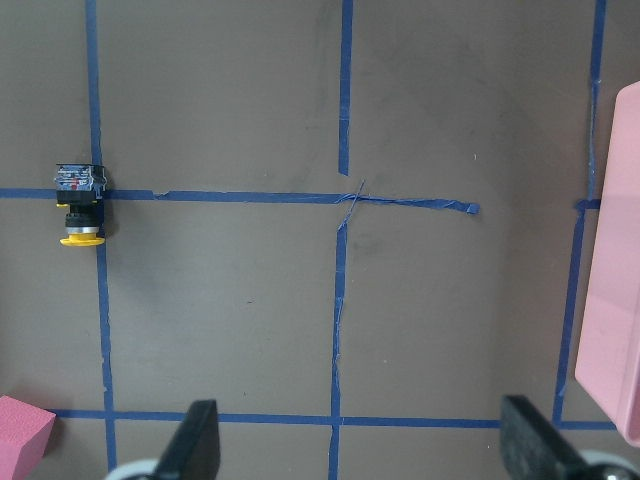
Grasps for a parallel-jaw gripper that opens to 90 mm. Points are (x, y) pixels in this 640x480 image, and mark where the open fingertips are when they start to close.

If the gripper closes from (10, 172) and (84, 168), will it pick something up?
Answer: No

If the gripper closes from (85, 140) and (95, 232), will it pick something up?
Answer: No

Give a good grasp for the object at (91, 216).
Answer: [[49, 205], [128, 200]]

